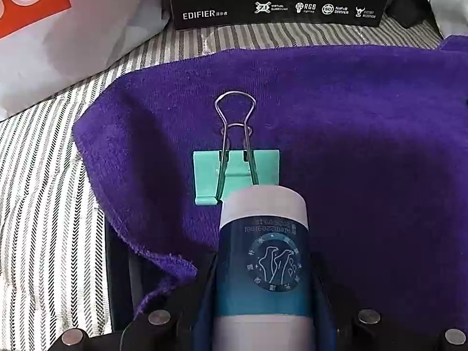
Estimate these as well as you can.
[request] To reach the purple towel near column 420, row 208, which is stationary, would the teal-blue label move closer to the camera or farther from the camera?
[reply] farther
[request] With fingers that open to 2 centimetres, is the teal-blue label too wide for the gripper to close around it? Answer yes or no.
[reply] yes
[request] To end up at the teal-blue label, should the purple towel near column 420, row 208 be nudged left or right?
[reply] left
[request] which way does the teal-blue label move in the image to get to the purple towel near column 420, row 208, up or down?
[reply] up
